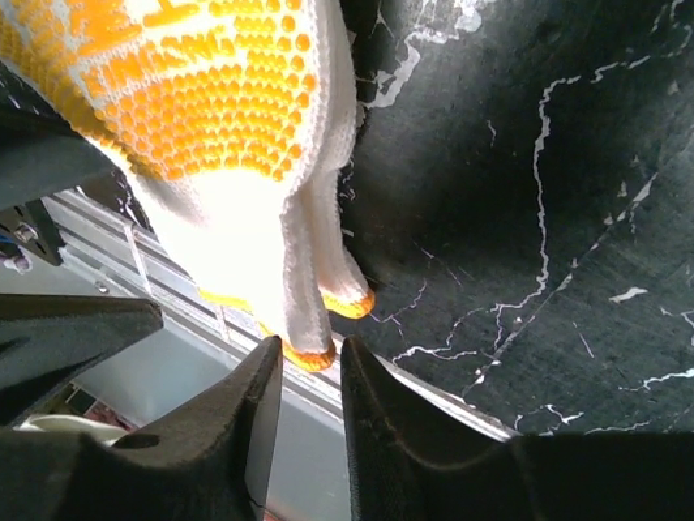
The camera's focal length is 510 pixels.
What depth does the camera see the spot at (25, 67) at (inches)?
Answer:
The depth is 5.7 inches.
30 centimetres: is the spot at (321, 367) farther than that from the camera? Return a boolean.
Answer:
false
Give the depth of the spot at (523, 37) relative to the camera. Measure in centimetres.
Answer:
That's 9.4 centimetres.
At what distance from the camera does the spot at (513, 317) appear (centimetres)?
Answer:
It's about 15.0 centimetres away.
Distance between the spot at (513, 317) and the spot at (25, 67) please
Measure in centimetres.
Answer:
Around 16.0 centimetres.
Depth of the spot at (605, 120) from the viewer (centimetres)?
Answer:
9.8 centimetres from the camera.
